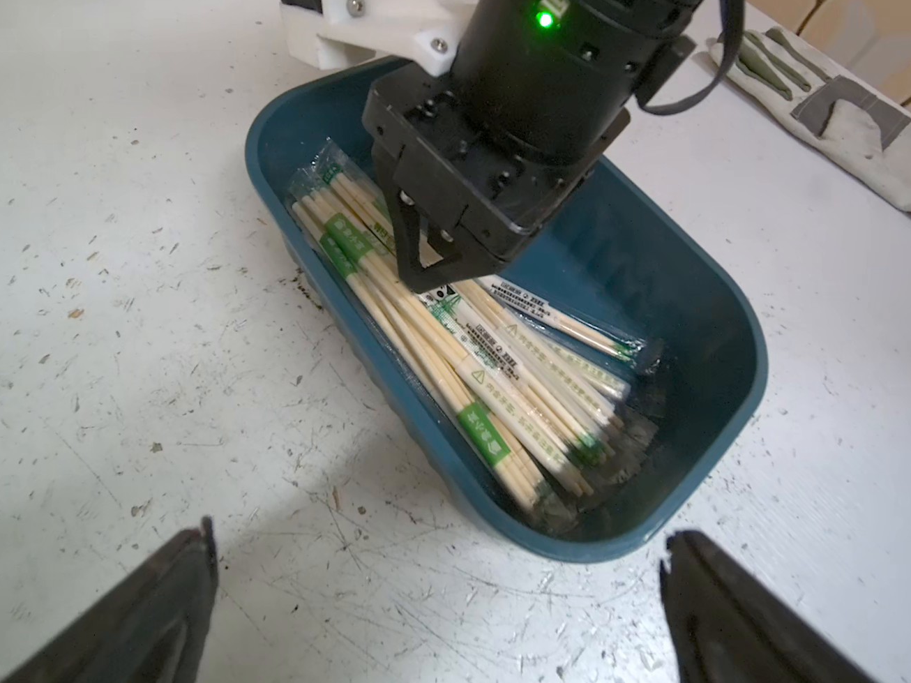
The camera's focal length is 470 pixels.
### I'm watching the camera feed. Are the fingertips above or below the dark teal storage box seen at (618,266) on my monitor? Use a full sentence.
In the photo, the fingertips are below the dark teal storage box seen at (618,266).

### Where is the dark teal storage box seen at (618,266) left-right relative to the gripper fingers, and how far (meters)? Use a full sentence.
The lateral move that lines the hand up with the dark teal storage box seen at (618,266) is 0.104 m to the right.

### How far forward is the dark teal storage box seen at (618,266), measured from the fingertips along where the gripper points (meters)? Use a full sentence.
Moving straight along its axis, the tool tip reaches the level of the dark teal storage box seen at (618,266) after 0.189 m.

